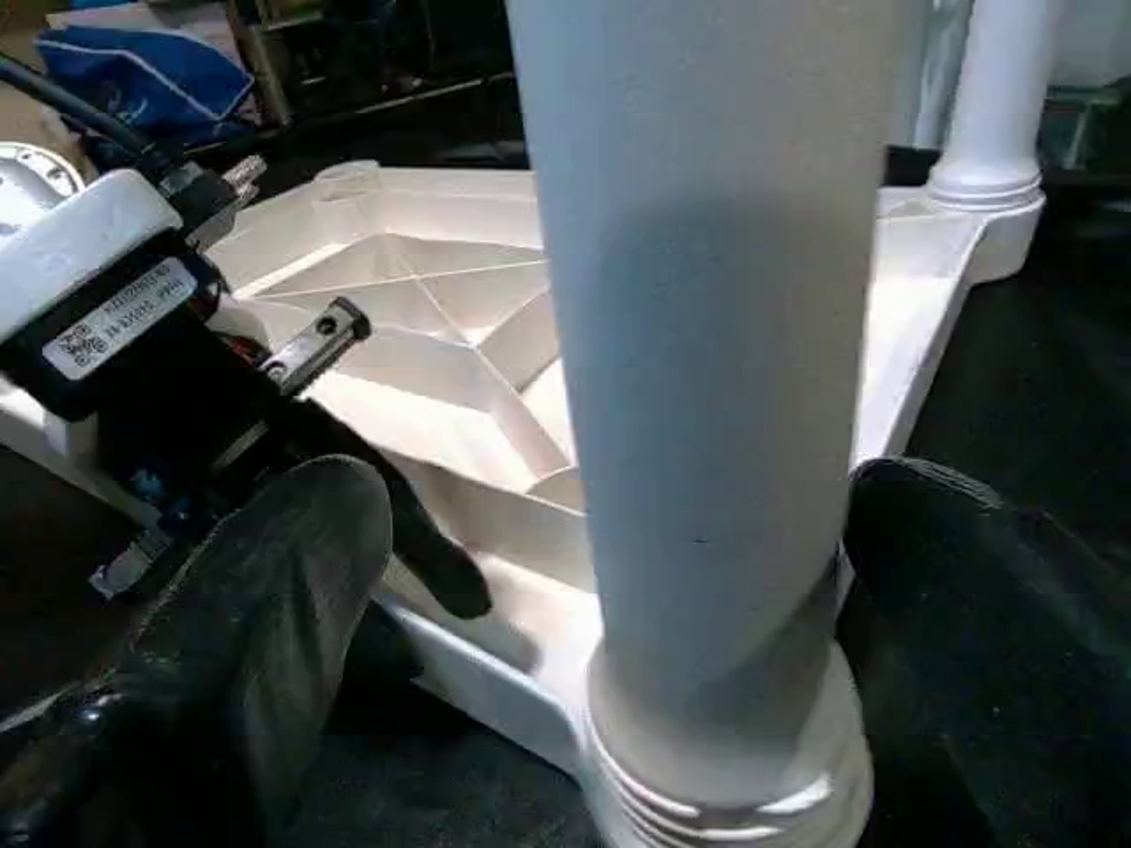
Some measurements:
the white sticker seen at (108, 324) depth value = 180 mm
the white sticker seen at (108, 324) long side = 42 mm
